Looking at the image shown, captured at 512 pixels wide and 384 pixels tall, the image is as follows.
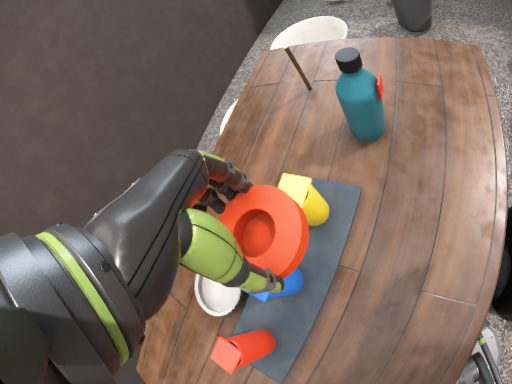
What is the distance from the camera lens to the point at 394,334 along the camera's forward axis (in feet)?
0.75

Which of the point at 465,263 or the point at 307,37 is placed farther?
the point at 307,37

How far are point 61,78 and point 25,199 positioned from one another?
2.785ft

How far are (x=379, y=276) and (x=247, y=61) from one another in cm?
245.7

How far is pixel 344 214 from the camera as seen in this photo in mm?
331

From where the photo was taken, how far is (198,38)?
170.8 cm

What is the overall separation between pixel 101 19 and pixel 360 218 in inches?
77.83

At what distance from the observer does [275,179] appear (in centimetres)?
43.7

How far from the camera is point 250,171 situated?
18.89 inches

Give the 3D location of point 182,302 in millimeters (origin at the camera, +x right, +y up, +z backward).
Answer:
(-171, -257, -454)

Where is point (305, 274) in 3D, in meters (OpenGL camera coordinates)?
(0.078, -0.131, -0.330)

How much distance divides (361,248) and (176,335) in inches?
17.69

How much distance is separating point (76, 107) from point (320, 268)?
66.92 inches

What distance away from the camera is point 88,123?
120.6 cm

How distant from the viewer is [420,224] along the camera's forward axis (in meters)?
0.27

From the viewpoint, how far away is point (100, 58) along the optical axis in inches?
44.33

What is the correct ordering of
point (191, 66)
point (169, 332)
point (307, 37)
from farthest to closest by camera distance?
point (191, 66), point (307, 37), point (169, 332)

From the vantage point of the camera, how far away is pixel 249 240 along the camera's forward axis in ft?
0.69

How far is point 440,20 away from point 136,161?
2894 mm

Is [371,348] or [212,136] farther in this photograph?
[212,136]

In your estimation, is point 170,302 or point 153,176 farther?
point 170,302

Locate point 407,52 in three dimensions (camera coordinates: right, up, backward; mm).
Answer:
(349, 322, -358)

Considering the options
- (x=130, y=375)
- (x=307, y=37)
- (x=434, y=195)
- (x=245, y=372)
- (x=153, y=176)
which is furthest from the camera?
(x=307, y=37)
